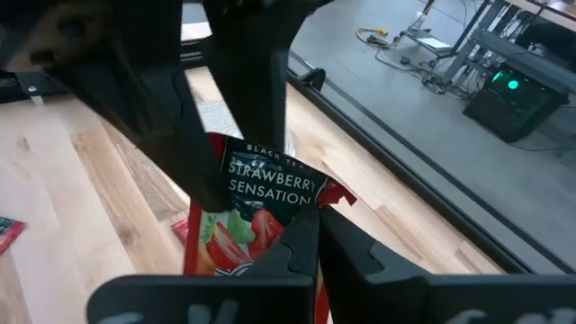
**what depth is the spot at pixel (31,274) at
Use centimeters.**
28.1 cm

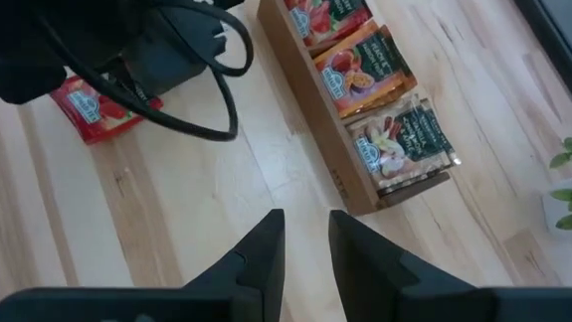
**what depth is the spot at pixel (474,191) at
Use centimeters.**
36.4 cm

